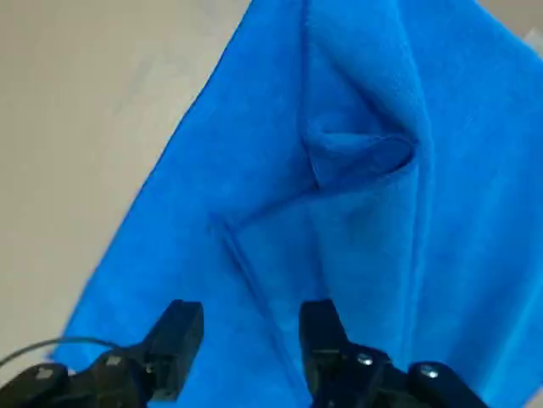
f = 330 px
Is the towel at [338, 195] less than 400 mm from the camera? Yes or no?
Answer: yes
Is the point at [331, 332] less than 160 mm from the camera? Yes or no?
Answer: yes
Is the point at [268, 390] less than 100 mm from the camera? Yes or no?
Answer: no
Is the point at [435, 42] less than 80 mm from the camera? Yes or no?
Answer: no
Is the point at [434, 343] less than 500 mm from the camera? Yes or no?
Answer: yes
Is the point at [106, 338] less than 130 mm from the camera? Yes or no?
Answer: no
